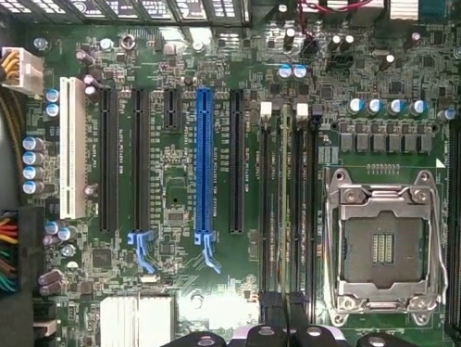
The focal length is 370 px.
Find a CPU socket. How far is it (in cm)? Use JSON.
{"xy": [384, 267], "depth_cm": 24.0}
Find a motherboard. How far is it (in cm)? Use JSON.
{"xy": [211, 171], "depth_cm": 23.6}
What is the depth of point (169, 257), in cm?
23.8
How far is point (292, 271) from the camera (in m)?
0.24
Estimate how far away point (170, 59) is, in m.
0.23
